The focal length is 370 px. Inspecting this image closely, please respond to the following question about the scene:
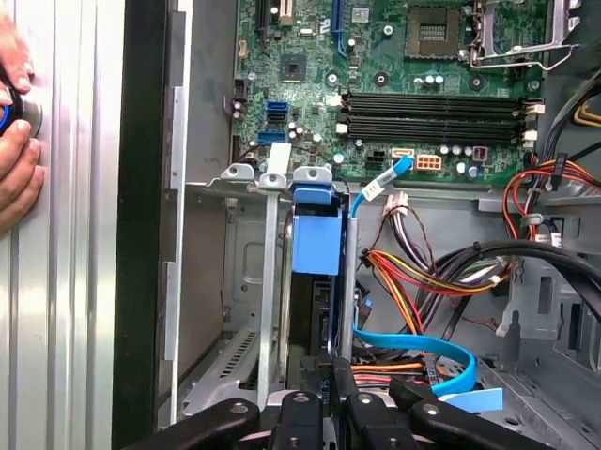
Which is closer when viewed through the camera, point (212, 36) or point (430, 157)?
point (212, 36)

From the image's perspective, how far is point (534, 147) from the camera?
0.983ft

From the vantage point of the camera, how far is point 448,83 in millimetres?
301

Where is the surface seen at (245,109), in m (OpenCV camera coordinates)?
(-0.047, -0.102, 0.314)

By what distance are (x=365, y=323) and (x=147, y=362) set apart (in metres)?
0.209

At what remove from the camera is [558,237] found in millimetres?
261

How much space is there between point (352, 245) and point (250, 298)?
17.9cm

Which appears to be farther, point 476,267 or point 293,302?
point 476,267

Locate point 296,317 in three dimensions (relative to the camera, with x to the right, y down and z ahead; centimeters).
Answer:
(-0.2, 4.2, 17.7)

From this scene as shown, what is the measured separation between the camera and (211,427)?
0.309 ft

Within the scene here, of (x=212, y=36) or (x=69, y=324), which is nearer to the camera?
(x=212, y=36)

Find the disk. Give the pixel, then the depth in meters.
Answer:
(315, 309), 0.176 meters

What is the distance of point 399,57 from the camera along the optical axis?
304mm

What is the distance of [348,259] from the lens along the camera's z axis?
18.0cm

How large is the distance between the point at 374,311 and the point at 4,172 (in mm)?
346

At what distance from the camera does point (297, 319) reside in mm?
177

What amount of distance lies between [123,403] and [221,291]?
0.161 m

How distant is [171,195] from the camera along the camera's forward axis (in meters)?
0.166
